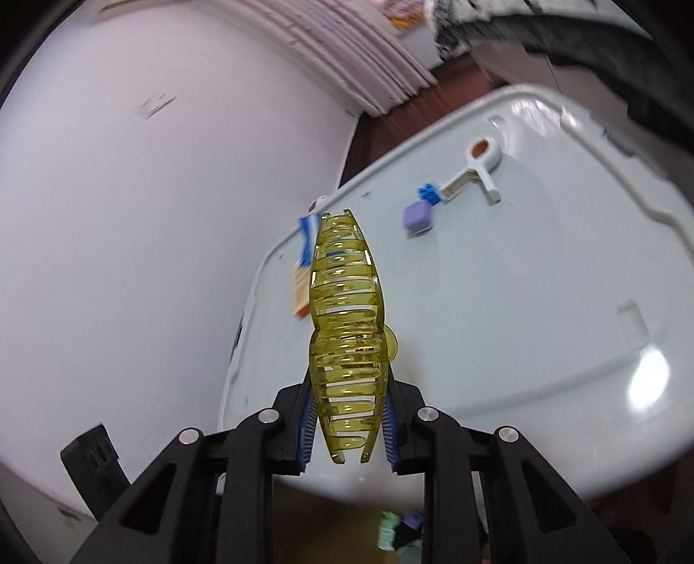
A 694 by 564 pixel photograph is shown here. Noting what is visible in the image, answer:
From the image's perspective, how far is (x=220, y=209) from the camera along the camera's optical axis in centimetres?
72.4

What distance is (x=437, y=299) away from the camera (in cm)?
22.6

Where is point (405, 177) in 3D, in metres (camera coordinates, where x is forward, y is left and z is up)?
(0.347, -0.078, 0.175)

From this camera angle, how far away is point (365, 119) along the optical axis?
1.648 meters

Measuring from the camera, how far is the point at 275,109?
3.368 feet

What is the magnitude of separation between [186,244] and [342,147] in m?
1.125

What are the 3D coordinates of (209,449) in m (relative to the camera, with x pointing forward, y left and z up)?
(0.063, 0.043, -0.045)

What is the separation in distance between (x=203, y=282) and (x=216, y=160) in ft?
1.474

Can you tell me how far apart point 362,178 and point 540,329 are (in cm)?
37.3

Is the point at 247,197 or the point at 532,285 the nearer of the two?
the point at 532,285

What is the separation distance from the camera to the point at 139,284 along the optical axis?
500 millimetres

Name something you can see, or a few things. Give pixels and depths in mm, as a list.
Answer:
- table [542,303]: 151 mm

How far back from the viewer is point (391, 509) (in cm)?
15.9

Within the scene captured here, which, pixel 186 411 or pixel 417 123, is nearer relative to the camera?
pixel 186 411

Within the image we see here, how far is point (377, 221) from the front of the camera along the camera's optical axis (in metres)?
0.350

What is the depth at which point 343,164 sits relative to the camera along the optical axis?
1326mm

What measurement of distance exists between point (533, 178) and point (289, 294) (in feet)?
1.287
